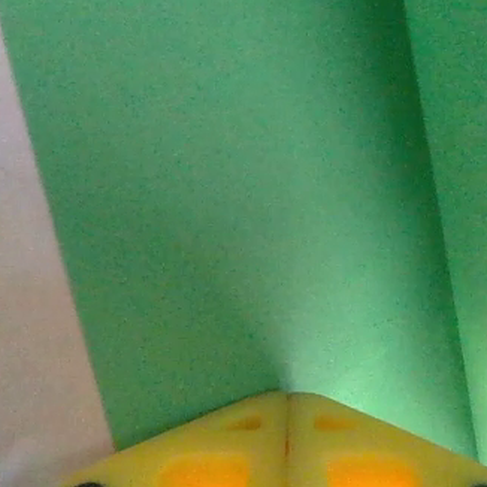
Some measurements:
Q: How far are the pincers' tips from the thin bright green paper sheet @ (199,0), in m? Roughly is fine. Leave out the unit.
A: 0.07
